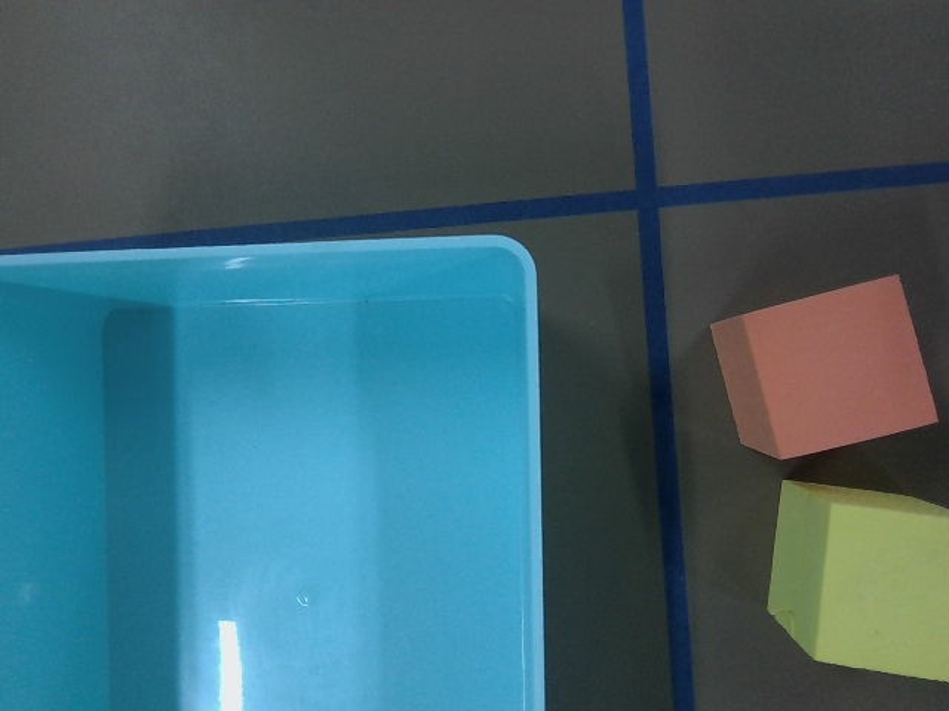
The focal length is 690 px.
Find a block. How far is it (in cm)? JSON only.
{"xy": [825, 371], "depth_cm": 27.8}
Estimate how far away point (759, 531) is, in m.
0.335
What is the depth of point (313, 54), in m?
0.359
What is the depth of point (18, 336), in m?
0.316
